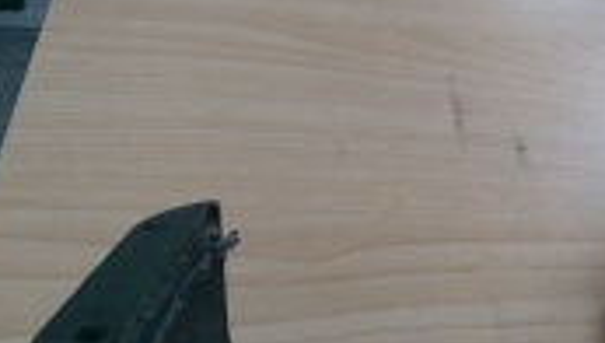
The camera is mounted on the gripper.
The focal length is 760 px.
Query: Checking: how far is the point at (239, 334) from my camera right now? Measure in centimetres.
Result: It's 20.1cm away.
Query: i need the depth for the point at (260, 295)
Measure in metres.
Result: Roughly 0.211m from the viewpoint.
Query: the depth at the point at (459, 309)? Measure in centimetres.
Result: That's 21.0cm.
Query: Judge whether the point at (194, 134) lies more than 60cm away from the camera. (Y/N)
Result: N
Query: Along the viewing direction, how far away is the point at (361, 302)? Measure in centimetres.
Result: Maybe 21.1cm.
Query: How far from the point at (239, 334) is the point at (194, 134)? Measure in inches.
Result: Estimated: 3.1in.
